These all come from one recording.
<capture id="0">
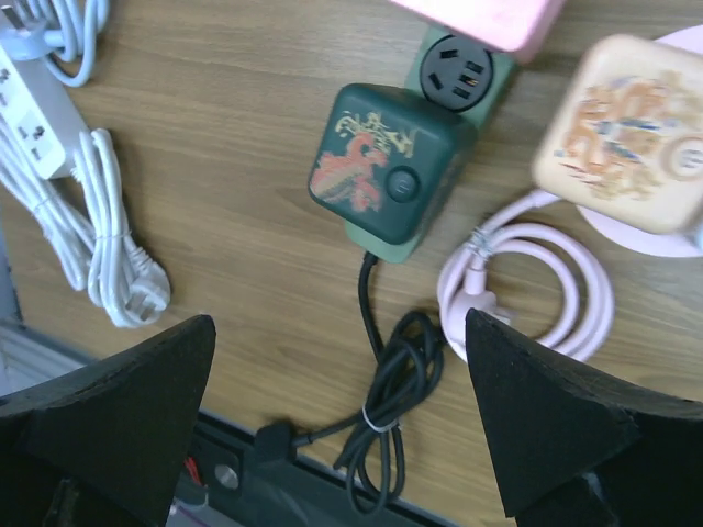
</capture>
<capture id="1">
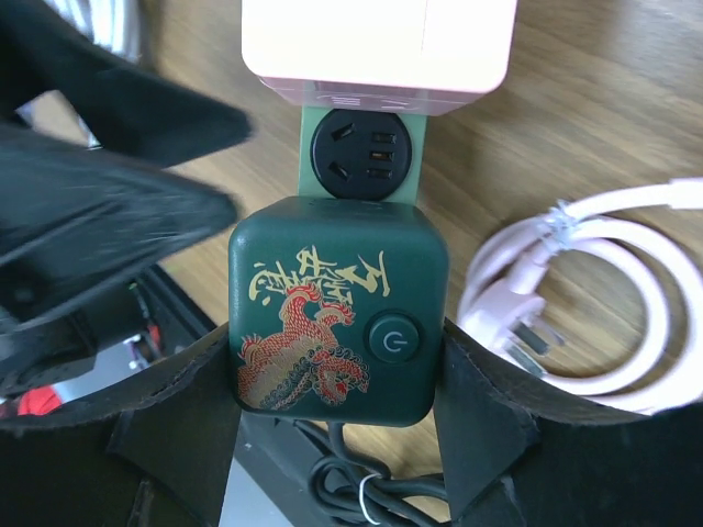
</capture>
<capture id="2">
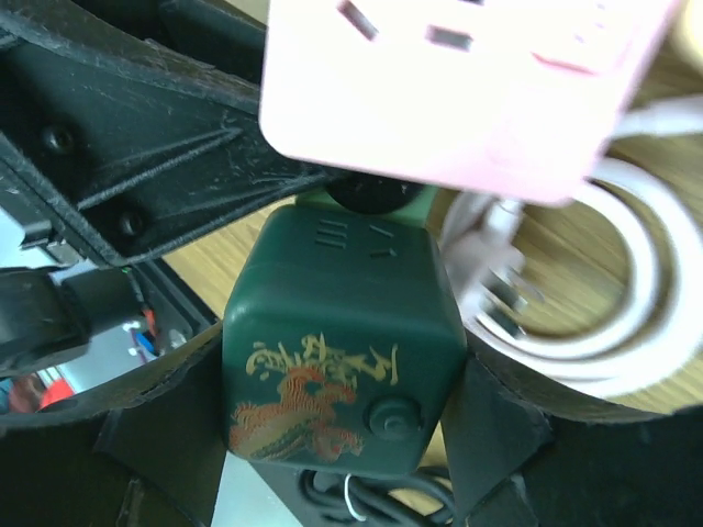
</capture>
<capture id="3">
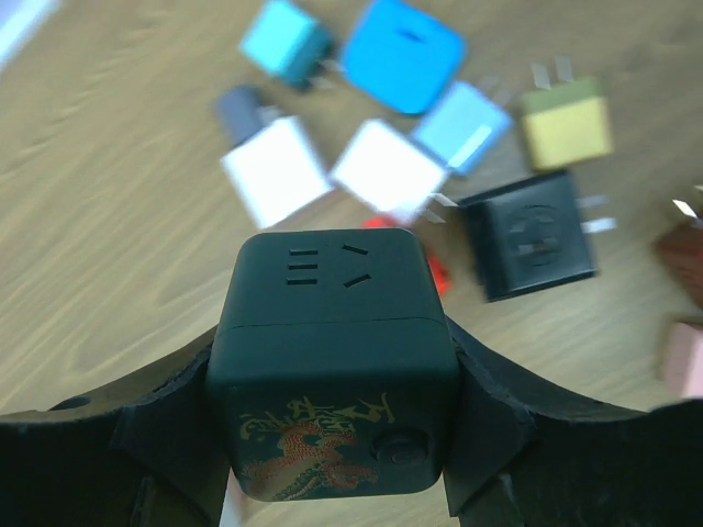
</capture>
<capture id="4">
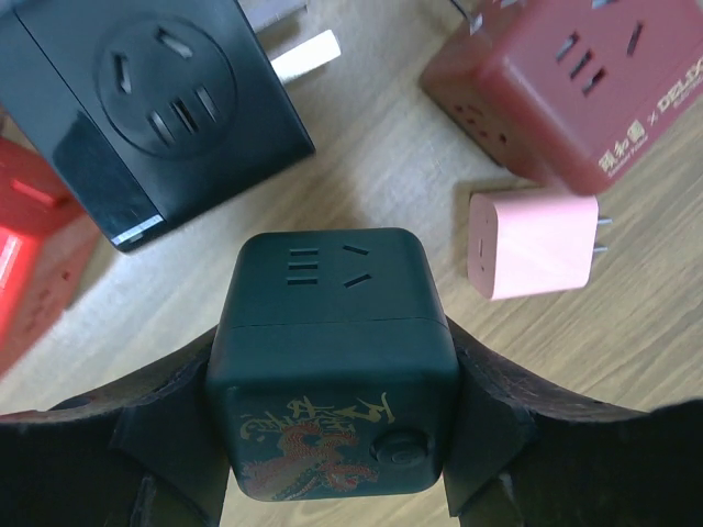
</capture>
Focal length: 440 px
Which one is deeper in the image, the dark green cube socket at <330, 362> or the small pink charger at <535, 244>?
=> The small pink charger
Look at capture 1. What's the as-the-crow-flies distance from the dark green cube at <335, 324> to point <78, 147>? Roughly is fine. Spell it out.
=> Ten centimetres
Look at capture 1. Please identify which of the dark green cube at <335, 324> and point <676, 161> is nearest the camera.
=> The dark green cube at <335, 324>
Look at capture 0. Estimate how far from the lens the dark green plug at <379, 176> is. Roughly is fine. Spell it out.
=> Eighteen centimetres
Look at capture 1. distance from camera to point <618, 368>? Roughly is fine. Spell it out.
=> Eighteen centimetres
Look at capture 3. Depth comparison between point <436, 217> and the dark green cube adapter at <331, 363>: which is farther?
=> Point <436, 217>
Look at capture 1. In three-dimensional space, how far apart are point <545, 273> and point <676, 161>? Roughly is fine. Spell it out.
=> Six centimetres
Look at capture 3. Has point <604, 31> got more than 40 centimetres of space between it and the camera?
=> No
